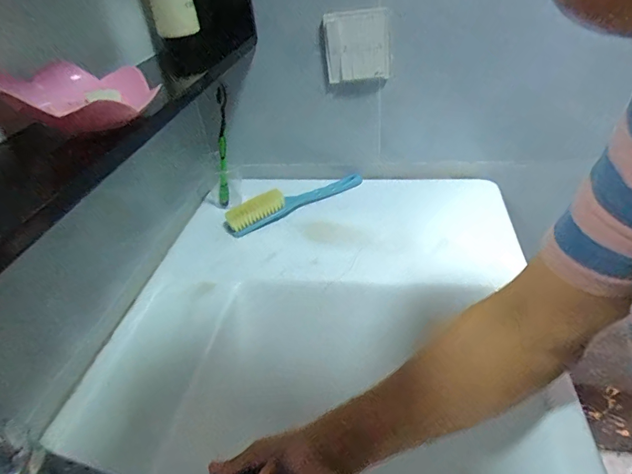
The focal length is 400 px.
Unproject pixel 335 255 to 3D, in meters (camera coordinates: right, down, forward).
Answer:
(0.027, 0.025, 0.547)

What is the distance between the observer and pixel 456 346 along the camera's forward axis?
338 mm

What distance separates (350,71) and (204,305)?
37.7 centimetres

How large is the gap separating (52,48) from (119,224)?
0.218m

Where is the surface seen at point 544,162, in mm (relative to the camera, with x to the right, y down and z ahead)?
(354, -115, 631)

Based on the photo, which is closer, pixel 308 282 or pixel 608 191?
pixel 608 191

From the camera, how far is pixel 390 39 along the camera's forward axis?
54.9 centimetres

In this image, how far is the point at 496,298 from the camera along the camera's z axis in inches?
13.10

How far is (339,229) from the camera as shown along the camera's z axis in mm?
588

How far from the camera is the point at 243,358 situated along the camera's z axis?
471mm

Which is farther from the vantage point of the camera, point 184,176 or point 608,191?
point 184,176

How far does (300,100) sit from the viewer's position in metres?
0.650

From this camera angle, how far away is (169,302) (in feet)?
1.632

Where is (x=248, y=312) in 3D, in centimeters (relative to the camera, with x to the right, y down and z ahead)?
(-8.2, 9.3, 49.4)

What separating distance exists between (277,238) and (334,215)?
0.094m

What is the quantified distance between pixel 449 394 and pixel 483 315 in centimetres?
7.0

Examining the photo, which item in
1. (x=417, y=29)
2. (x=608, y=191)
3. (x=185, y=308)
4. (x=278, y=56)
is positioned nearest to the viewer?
(x=608, y=191)

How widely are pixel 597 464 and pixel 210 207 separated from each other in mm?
557

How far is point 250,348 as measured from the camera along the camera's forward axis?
0.477m

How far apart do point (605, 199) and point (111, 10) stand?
0.505 m

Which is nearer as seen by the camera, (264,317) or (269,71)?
(264,317)

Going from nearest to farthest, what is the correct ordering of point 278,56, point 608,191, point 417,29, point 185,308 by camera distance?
point 608,191, point 185,308, point 417,29, point 278,56

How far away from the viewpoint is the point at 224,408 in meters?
0.446
